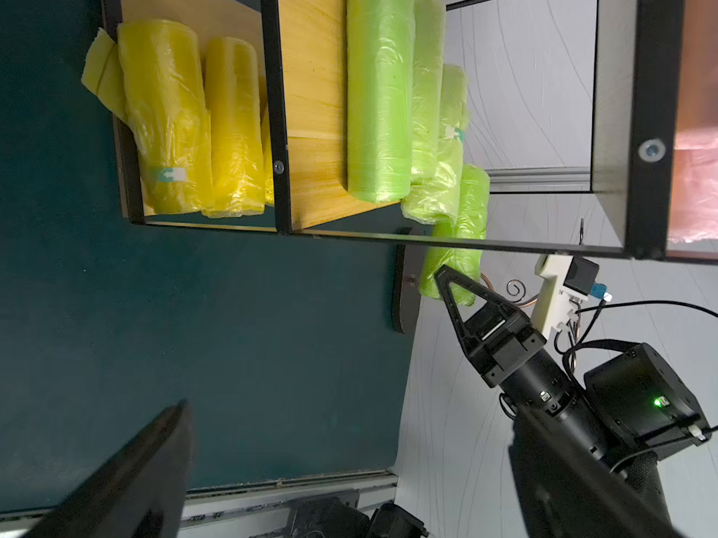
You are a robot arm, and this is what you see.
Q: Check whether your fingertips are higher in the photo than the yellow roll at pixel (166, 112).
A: no
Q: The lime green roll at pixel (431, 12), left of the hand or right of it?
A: right
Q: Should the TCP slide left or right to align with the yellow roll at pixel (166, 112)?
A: left
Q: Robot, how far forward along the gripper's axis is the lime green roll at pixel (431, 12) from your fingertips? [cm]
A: 24.8
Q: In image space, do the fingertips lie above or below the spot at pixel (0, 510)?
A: above
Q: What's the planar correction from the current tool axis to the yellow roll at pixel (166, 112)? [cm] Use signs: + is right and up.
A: (-13.2, 3.6)
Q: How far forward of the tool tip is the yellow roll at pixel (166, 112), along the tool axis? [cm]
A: 20.0
